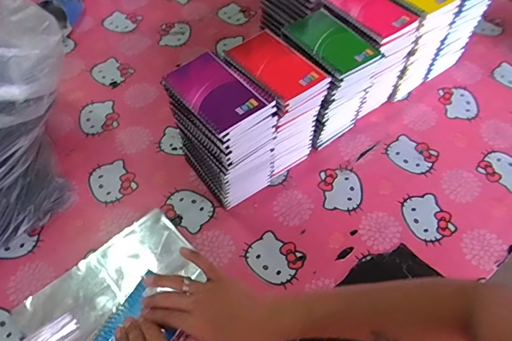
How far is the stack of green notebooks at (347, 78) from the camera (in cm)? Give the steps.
Edge pixels: (318, 9), (350, 128)
True span ≈ 20.6 cm
Apparent span = √((350 - 318)² + (128 - 9)²) = 123 px
Focal length ≈ 410 px
Depth = focal length · true span / apparent span = 410 · 20.6 / 123 = 68.7 cm
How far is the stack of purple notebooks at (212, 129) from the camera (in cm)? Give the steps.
Edge pixels: (189, 61), (266, 187)
True span ≈ 22.2 cm
Apparent span = √((266 - 189)² + (187 - 61)²) = 148 px
Depth = focal length · true span / apparent span = 410 · 22.2 / 148 = 61.5 cm
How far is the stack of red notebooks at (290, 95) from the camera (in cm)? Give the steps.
Edge pixels: (261, 31), (310, 153)
True span ≈ 20.9 cm
Apparent span = √((310 - 261)² + (153 - 31)²) = 131 px
Depth = focal length · true span / apparent span = 410 · 20.9 / 131 = 65.4 cm
